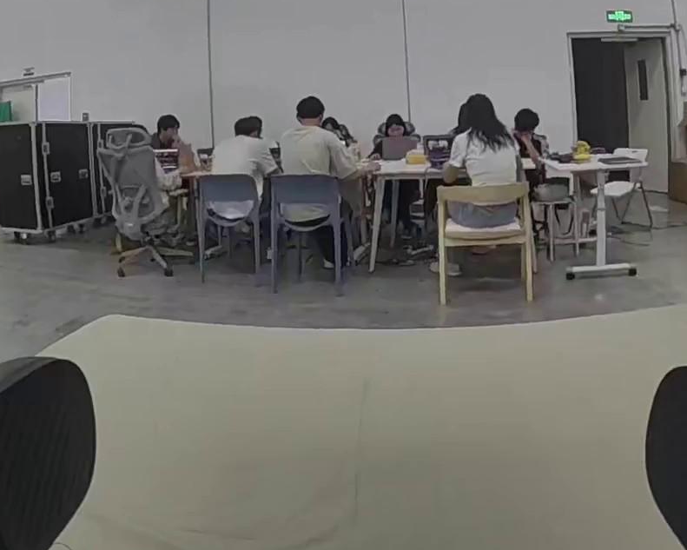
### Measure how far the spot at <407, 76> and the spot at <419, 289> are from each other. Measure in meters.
3.415 meters.

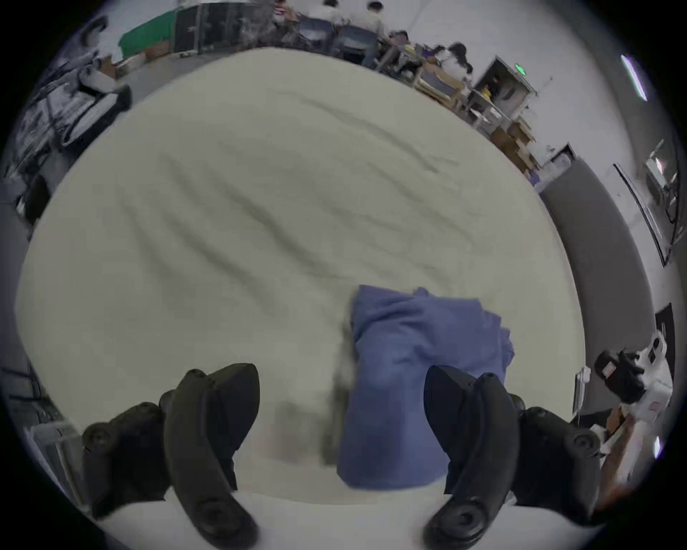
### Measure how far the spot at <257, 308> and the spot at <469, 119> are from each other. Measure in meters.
5.507 meters.

